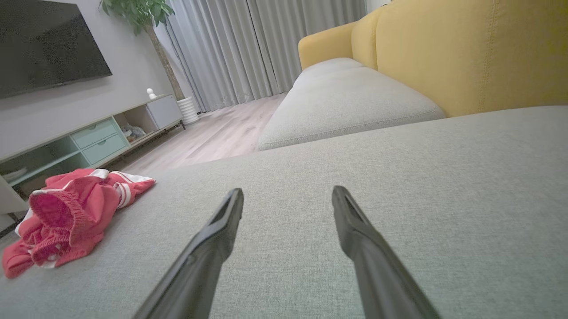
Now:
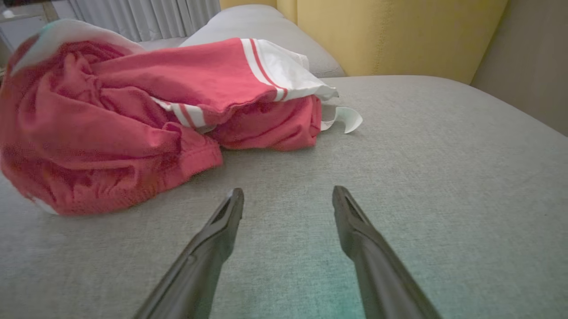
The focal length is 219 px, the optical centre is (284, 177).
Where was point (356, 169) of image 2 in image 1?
[501, 215]
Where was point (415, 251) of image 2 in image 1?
out of view
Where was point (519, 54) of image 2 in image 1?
out of view
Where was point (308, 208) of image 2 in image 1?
[460, 251]
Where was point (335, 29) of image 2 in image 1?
[426, 71]
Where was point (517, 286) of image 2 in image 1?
out of view
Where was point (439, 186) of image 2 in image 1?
out of view
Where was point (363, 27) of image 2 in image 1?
[461, 67]
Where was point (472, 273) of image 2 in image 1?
out of view
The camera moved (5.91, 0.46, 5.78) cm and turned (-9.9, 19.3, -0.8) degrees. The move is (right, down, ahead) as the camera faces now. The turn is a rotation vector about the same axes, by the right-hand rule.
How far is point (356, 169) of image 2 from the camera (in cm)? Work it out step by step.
Match in image 1: (501, 215)
Lens distortion: too large to triangulate
Estimated depth ≈ 19.3 cm
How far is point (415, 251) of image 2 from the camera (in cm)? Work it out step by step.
Match in image 1: out of view, so can't triangulate
Estimated depth ≈ 14.0 cm
